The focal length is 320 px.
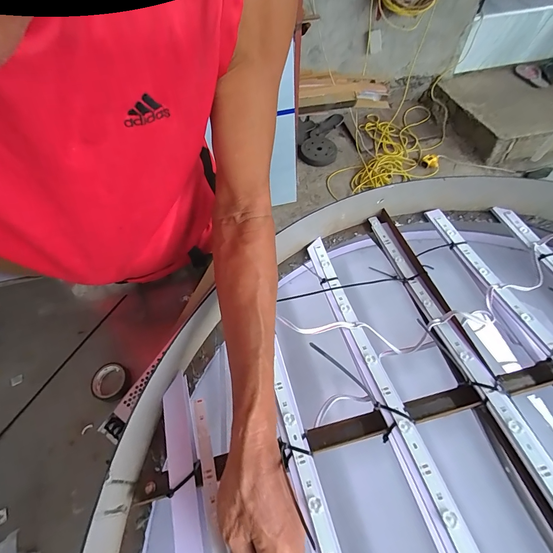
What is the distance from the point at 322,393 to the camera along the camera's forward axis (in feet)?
1.620

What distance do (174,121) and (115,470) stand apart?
32.8 cm

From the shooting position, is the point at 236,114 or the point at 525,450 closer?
the point at 236,114

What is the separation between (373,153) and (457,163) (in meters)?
0.462

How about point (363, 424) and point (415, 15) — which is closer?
point (363, 424)

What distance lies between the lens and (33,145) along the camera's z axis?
196 mm

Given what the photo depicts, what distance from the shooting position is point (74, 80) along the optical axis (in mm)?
177

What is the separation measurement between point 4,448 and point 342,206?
60.4 centimetres

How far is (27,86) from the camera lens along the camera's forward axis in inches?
6.51

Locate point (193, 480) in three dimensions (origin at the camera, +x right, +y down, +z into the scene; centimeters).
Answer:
(-8.8, 20.7, 35.2)

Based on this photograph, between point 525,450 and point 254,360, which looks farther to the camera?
point 525,450

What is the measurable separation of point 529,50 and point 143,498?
96.86 inches

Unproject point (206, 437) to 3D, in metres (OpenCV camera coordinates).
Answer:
(-0.080, 0.175, 0.376)

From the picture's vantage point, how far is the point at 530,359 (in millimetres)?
442

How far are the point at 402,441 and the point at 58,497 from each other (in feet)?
1.442

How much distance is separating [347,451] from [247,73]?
17.79 inches

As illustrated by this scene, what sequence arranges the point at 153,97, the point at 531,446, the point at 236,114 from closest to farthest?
1. the point at 153,97
2. the point at 236,114
3. the point at 531,446

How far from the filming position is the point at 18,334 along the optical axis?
21.96 inches

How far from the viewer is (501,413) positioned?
0.376 meters

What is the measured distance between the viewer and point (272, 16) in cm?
20.8

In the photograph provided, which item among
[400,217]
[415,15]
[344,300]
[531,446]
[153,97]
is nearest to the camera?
[153,97]

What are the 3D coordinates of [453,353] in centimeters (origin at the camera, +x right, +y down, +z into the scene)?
(21.2, 8.8, 41.7)

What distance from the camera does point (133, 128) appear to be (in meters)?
0.228
